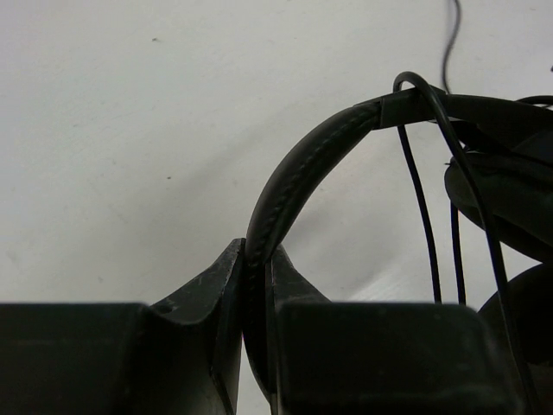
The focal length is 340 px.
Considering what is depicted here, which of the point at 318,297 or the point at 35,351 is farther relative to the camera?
the point at 318,297

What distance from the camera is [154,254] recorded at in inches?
13.47

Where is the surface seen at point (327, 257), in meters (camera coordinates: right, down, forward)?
(0.057, 0.046, 0.339)

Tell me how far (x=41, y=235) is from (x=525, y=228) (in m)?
0.40

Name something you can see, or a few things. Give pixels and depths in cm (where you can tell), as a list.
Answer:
- earcups (505, 199): 12.7 cm
- thin black cable (417, 190)
- padded headband (302, 177): 11.4 cm

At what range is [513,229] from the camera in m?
0.14

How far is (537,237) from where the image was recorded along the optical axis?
126mm

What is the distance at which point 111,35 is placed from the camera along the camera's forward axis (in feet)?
1.20

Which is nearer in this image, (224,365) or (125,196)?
(224,365)

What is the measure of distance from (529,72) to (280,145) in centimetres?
27.6

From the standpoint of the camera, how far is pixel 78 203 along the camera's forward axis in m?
0.35

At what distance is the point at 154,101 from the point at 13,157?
160mm

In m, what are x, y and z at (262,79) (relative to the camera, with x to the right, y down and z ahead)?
(-0.008, -0.139, 0.359)

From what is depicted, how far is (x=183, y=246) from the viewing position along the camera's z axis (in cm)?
34.2

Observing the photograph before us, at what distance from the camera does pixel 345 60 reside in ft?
1.18

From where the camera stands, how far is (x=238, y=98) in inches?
14.07

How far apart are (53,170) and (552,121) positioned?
402 mm

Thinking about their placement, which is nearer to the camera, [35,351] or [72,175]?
[35,351]
